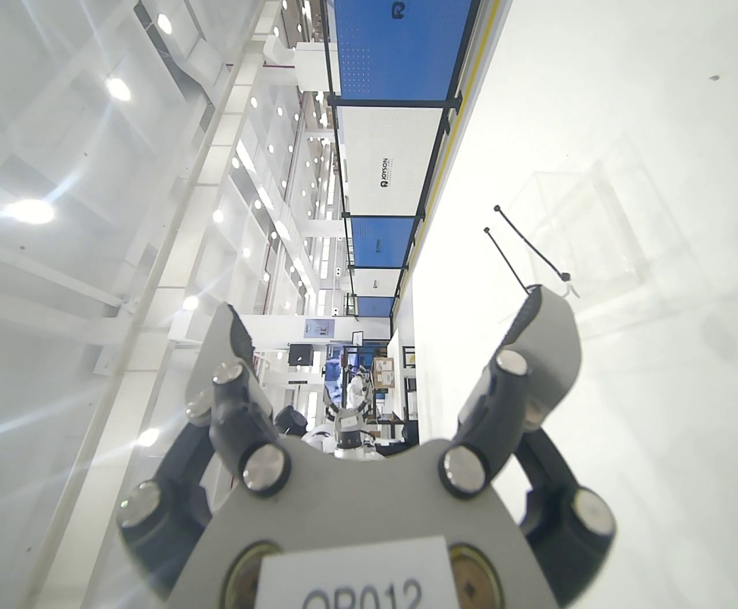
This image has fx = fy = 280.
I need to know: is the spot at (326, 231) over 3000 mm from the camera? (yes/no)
Yes
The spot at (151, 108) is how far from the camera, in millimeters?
4113
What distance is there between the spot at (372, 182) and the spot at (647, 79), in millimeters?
2965
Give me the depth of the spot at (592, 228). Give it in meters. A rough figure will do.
0.19
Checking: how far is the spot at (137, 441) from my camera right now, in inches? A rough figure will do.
132
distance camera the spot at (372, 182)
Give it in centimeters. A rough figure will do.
291
